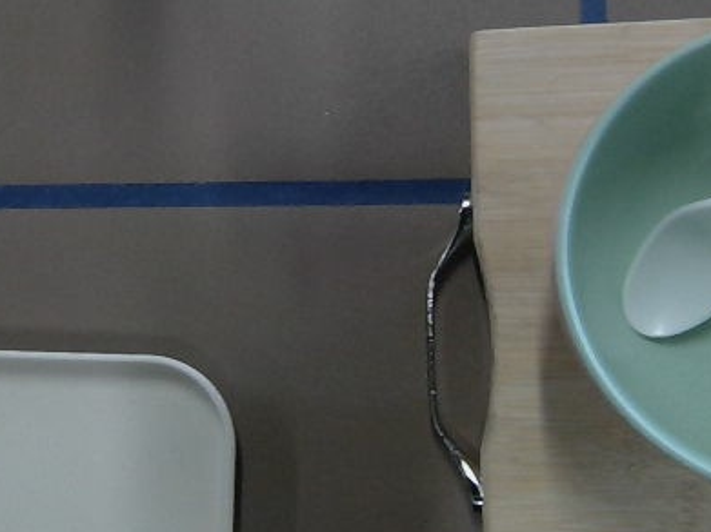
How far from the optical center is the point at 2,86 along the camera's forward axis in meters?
0.354

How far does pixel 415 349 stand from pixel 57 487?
0.508ft

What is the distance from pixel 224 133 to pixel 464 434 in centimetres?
15.3

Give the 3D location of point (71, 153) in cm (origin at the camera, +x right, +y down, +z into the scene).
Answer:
(-11.8, -4.7, 34.9)

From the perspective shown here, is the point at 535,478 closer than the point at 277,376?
Yes

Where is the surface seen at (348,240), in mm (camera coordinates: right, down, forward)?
(-3, -10, 334)

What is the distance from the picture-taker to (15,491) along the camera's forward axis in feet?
1.132

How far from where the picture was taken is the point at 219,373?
1.110 feet

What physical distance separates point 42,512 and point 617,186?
0.255 meters

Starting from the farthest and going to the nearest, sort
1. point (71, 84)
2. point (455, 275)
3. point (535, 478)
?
point (71, 84), point (455, 275), point (535, 478)

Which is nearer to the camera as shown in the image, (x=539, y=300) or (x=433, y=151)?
(x=539, y=300)

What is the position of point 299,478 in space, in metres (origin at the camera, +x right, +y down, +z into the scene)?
(-0.022, 0.083, 0.333)

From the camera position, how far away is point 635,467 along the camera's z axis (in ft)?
0.994

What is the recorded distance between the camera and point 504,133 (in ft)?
1.024

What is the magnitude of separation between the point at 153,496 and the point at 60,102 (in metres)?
0.166

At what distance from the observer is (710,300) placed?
0.893 ft

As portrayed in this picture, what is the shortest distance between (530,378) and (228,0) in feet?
0.635

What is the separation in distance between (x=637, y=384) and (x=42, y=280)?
0.235 meters

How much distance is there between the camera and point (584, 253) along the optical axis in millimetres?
261

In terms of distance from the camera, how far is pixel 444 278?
32.8cm

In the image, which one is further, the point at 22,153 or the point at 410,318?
the point at 22,153

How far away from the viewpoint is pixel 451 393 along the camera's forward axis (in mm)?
326

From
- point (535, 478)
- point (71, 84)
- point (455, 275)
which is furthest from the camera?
point (71, 84)
